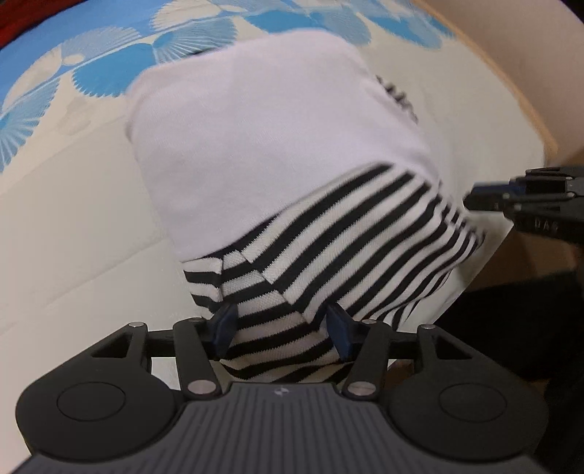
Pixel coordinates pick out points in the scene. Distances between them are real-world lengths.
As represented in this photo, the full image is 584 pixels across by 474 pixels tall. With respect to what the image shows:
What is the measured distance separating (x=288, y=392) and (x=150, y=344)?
0.057 m

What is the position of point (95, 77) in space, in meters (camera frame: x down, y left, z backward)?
(-0.233, 0.267, -0.261)

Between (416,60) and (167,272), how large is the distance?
55.0 centimetres

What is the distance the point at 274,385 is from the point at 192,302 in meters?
0.151

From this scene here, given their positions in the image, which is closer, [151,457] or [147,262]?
[151,457]

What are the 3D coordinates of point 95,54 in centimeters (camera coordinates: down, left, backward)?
(-30.5, 30.5, -27.7)

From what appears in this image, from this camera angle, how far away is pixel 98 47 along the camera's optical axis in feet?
0.933

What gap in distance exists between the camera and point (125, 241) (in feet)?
0.666

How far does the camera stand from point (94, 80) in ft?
0.851

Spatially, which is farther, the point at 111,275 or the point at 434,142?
the point at 434,142

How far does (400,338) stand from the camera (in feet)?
0.293

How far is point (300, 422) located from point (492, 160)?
1.578 feet

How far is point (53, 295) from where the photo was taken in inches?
6.80

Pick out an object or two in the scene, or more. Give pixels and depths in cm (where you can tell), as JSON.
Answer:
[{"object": "small white garment", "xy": [256, 128]}, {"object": "cream cloth", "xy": [73, 204], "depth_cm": 20.3}]

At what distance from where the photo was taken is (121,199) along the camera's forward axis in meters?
0.214

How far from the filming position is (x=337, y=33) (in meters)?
0.372

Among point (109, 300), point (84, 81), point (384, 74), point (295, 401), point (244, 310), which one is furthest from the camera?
point (384, 74)

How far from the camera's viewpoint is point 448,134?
1.069 ft
